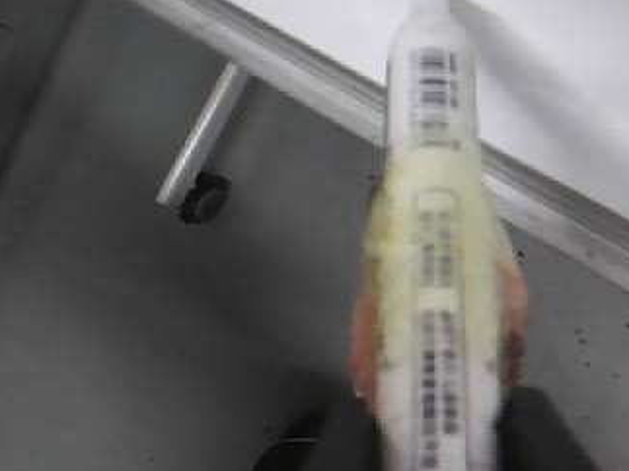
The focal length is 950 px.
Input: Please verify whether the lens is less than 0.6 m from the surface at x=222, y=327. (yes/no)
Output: no
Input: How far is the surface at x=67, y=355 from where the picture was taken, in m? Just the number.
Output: 1.37
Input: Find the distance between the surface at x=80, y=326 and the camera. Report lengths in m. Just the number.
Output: 1.36
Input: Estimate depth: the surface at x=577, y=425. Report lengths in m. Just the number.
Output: 1.02
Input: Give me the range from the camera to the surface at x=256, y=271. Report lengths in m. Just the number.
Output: 1.24
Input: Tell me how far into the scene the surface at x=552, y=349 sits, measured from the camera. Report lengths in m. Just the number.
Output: 1.04
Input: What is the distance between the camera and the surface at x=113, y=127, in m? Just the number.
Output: 1.36
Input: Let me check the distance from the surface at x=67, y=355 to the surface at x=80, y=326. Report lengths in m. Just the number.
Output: 0.04
